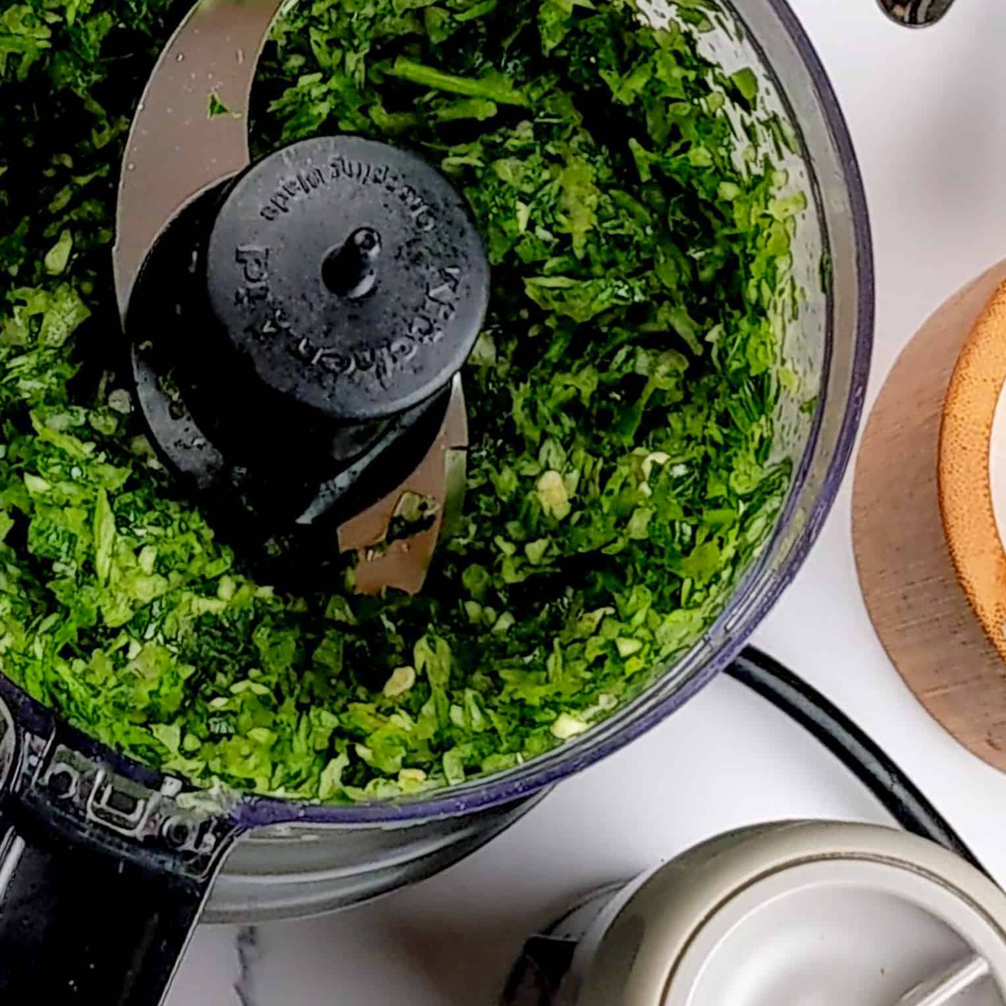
(1) How wide does the black power cord located at <850, 748> measure? Answer in a sentence.
Solution: In reality, the black power cord located at <850, 748> is 0.007 metres wide.
